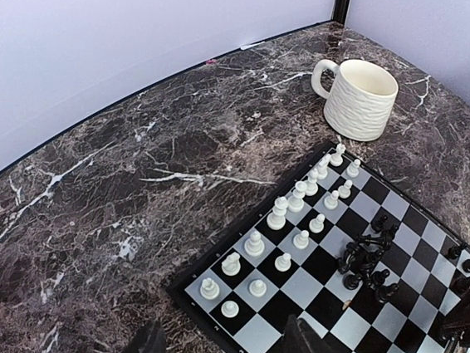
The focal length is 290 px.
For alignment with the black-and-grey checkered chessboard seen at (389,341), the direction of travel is right.
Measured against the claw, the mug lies right.
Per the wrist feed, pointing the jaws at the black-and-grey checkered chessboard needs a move down.
